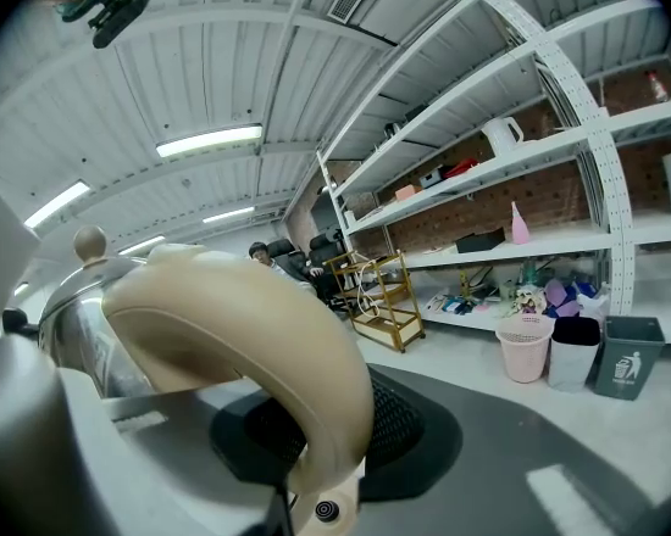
Verify: the spot at pixel (408, 317) has smaller depth from the camera than the spot at pixel (294, 217).
a: Yes b: No
=> a
Verify: the spot at pixel (388, 245) has smaller depth from the camera than the spot at pixel (370, 249).
a: No b: Yes
=> b
Verify: the spot at pixel (489, 378) has smaller depth from the camera than the spot at pixel (375, 250).
a: No b: Yes
=> b
What depth does the camera see the spot at pixel (383, 196) at?
a: 0.79 m b: 3.32 m c: 1.27 m d: 2.05 m
=> d
Between the spot at pixel (370, 249) and the spot at pixel (408, 317), what's the distance?
a: 0.69 m b: 0.97 m c: 1.94 m d: 1.37 m
=> d
Please determine how far apart the spot at pixel (388, 245) and the spot at pixel (489, 378) are.
a: 1.74 m b: 1.11 m
=> a
how far between the spot at pixel (294, 217) and the spot at pixel (383, 196)
a: 1.78 m b: 3.54 m
=> b
